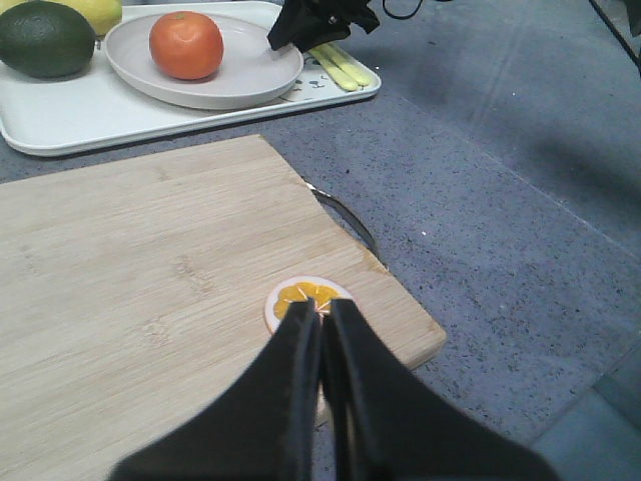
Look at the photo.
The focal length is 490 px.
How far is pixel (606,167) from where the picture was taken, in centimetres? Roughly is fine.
52 cm

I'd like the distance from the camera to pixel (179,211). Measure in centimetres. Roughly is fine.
34 cm

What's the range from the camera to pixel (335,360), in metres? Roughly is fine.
0.10 m

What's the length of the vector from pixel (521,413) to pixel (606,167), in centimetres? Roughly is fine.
34 cm

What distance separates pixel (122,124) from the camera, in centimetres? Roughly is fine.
43 cm

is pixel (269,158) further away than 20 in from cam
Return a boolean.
false

